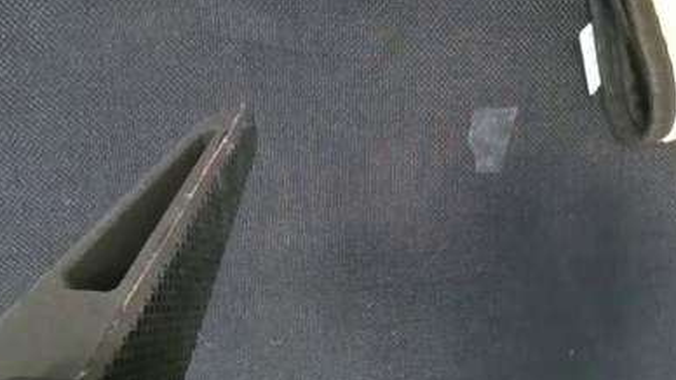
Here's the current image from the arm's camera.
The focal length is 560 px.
The point at (x=392, y=356) appears at a camera distance of 22.8 centimeters.
Seen from the camera, the point at (x=601, y=95) lies at a depth of 21.4 centimeters.
The photo places the point at (x=612, y=74) at a depth of 20.9 centimeters.
